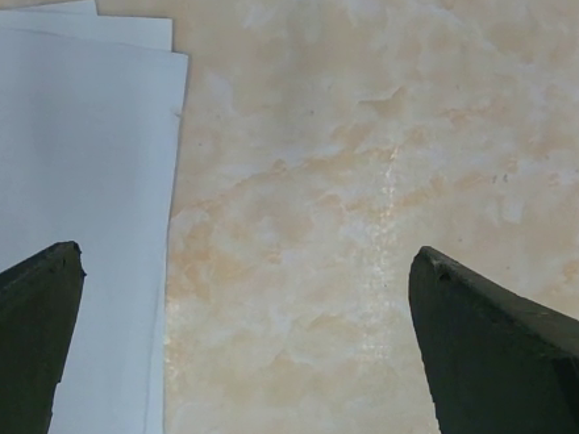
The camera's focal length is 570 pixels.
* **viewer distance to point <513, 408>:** 96 millimeters
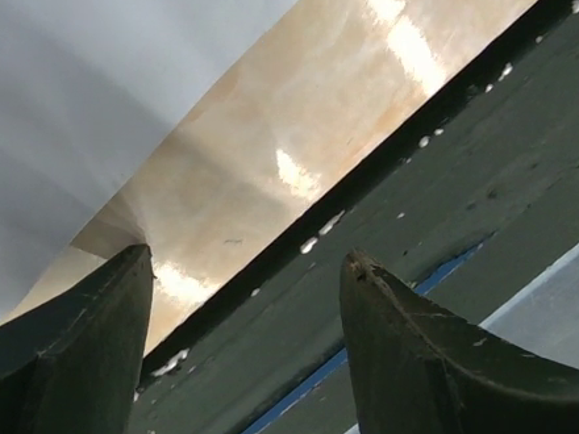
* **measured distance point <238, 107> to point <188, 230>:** 38 millimeters
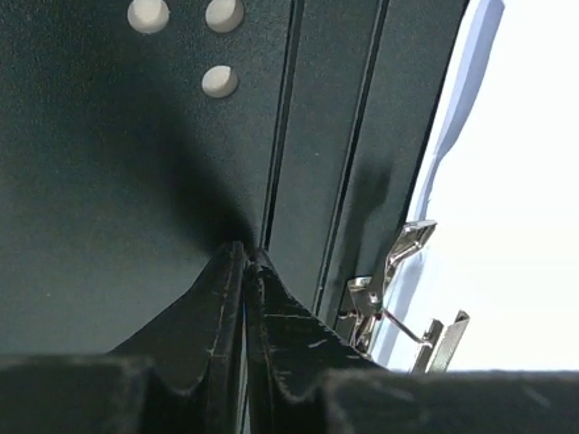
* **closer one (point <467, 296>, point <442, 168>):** point <442, 168>
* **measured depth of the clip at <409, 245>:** 172 millimeters
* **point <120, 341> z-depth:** 157 millimeters
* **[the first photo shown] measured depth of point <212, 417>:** 331 millimeters
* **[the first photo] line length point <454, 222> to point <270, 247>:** 110 millimeters
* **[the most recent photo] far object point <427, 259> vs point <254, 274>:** point <427, 259>
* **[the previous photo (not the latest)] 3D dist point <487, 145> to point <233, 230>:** 86 millimeters
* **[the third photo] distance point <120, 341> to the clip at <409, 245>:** 88 millimeters
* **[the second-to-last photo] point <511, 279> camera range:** 243 millimeters
